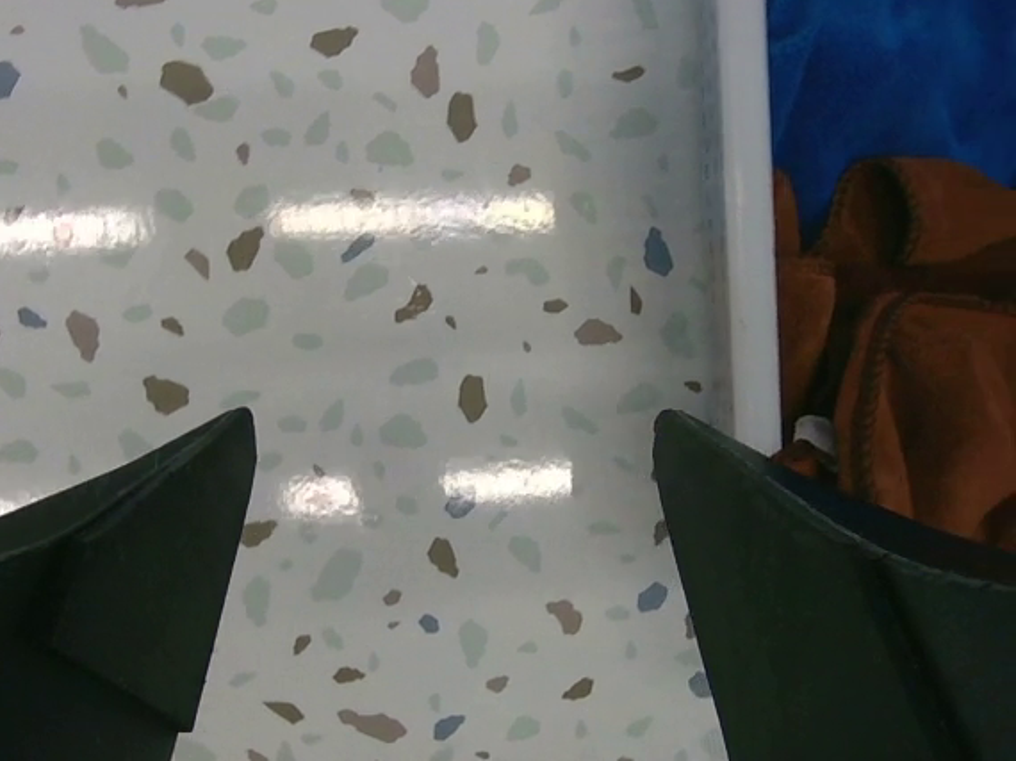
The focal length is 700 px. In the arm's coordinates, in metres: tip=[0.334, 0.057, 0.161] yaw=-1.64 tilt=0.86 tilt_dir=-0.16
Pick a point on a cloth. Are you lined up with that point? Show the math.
Cloth: pixel (899, 305)
Going straight down, the gripper lands at: (421, 377)
Gap right in the image: about 0.153 m
Gap up in the image: about 0.030 m
Image right, in the arm's axes = (cos(yaw), sin(yaw)) = (cos(-1.64), sin(-1.64)) = (-0.069, -0.998)
Image up, in the arm's axes = (-sin(yaw), cos(yaw)) = (0.998, -0.069)
Move = gap right * image right + gap up * image up = 0.153 * (-0.069, -0.998) + 0.030 * (0.998, -0.069) = (0.019, -0.155) m
Target = tip + move = (0.334, 0.057) + (0.019, -0.155) = (0.353, -0.098) m
Distance to move = sqrt(0.019^2 + (-0.155)^2) = 0.156 m
Lined up (within 0.02 m)? 0.156 >= 0.02, so no
